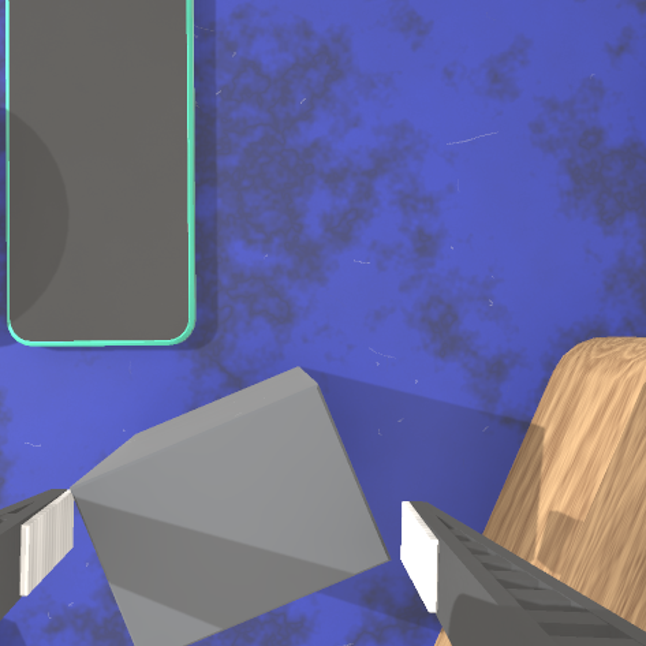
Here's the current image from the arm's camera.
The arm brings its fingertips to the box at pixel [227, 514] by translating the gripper 0.2 cm left, 0.4 cm up and 0.3 cm back.
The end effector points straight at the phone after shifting 5.8 cm left and 11.3 cm up.
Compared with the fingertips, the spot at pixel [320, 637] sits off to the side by 2.8 cm right.
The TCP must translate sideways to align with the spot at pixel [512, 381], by 10.6 cm right.
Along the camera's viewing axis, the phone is 21.1 cm out.
